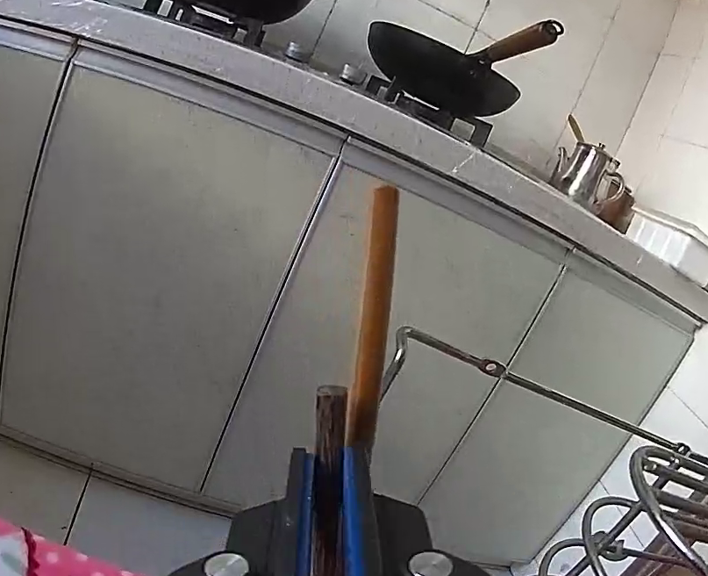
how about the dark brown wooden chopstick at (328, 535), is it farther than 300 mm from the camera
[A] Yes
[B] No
B
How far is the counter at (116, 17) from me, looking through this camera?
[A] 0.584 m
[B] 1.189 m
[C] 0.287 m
A
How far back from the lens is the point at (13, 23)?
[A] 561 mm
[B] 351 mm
A
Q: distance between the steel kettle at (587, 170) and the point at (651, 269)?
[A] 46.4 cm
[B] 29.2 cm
B
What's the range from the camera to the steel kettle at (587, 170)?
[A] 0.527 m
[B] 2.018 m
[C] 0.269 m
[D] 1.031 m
D
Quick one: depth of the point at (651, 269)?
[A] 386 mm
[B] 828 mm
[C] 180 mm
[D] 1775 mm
B
